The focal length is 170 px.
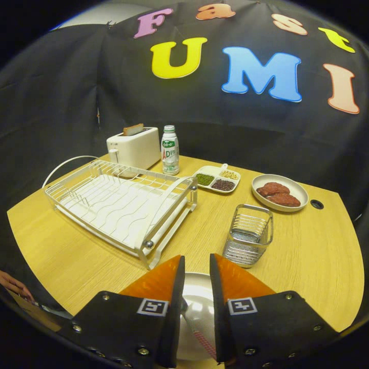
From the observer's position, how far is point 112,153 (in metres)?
0.516

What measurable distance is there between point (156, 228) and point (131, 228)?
12.6 centimetres

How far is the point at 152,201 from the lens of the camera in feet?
1.481

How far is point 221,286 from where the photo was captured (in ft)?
0.276

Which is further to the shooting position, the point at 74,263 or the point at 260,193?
the point at 260,193

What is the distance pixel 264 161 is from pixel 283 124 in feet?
0.681

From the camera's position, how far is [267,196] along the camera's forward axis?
18.58 inches

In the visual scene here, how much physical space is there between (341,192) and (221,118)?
0.719m

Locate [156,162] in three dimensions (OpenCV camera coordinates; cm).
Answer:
(-11.9, -11.1, 71.4)

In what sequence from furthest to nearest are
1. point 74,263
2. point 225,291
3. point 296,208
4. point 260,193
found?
point 260,193
point 296,208
point 74,263
point 225,291

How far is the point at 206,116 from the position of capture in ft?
2.241

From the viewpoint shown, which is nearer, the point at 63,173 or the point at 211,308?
the point at 211,308

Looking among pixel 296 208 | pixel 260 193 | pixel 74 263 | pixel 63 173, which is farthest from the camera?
pixel 63 173

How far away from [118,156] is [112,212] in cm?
22.1

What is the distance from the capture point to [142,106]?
0.768m

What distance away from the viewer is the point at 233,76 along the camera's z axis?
540 mm

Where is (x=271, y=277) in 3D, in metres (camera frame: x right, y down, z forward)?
(0.159, 0.199, 0.238)

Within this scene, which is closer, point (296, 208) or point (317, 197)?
point (296, 208)

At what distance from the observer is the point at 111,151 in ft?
1.677

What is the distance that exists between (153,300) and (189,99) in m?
0.790

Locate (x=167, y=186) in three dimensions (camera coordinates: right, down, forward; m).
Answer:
(-0.053, 0.008, 0.532)

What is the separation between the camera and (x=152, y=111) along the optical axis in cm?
76.3

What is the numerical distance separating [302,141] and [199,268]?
0.672 metres
